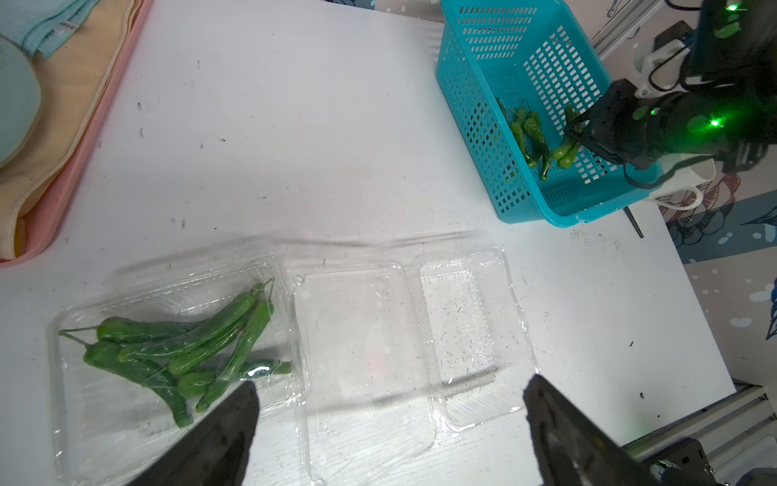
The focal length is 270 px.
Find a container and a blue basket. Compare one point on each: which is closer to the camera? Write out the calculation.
Container: pixel (114, 426), depth ≈ 24.2 cm
Blue basket: pixel (516, 51), depth ≈ 51.8 cm
Depths: 24.2 < 51.8
Answer: container
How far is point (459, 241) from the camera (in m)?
0.396
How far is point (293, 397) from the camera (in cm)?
28.6
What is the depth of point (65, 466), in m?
0.227
